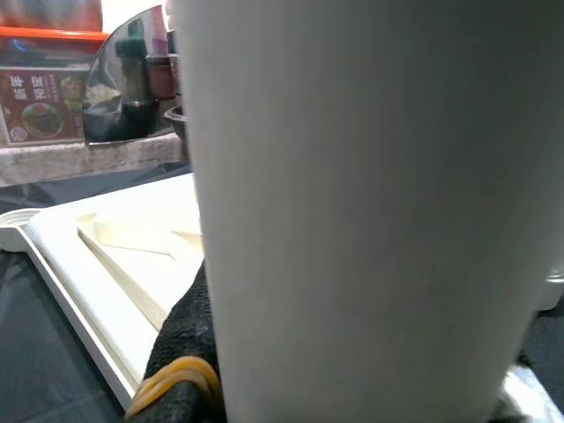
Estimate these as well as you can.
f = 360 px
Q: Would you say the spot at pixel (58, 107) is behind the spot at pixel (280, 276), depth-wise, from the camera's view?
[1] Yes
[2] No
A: 1
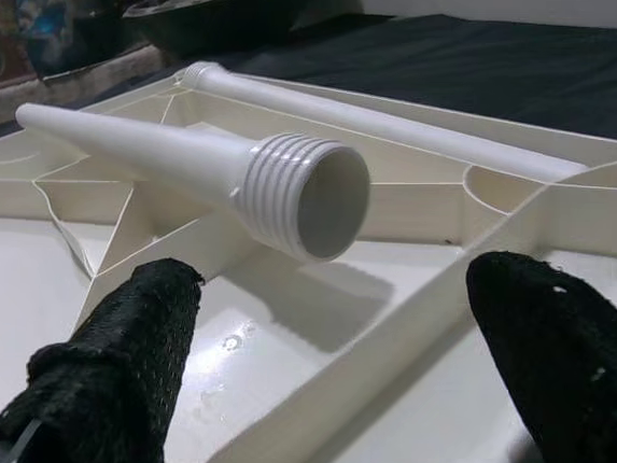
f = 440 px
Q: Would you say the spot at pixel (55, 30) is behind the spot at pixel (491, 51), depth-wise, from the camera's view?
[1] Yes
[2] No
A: 1
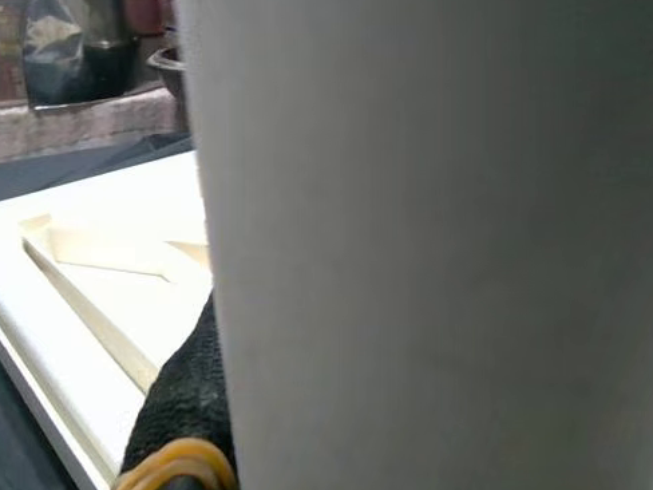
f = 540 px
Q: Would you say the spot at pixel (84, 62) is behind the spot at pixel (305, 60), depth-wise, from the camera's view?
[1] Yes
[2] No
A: 1
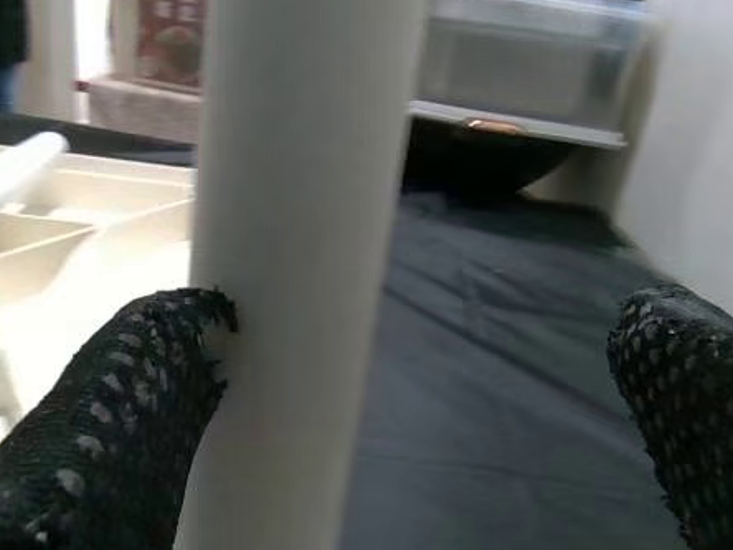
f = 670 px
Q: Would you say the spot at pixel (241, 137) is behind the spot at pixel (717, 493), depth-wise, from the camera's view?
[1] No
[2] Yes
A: 2
